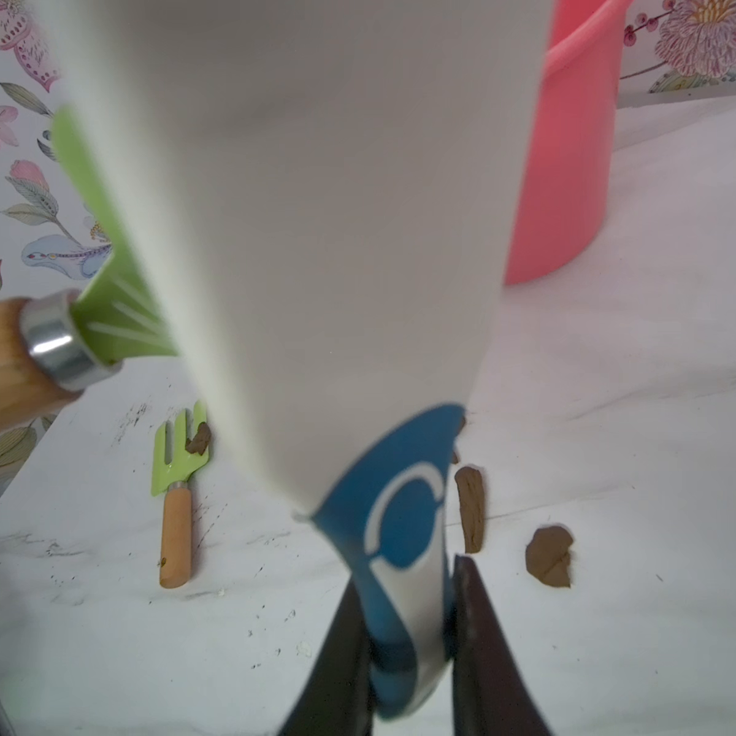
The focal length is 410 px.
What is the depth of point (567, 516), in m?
0.267
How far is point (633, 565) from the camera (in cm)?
24.2
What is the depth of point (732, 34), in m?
0.382
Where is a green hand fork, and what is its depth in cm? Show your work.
Position in the image: (171, 471)
Opposite edges: (172, 587), (184, 410)
Span in pixels = √((184 − 172)² + (587 − 410)²) = 177 px
True span ≈ 18.3 cm
Depth = focal length × true span / span in pixels = 410 × 18.3 / 177 = 42.4 cm
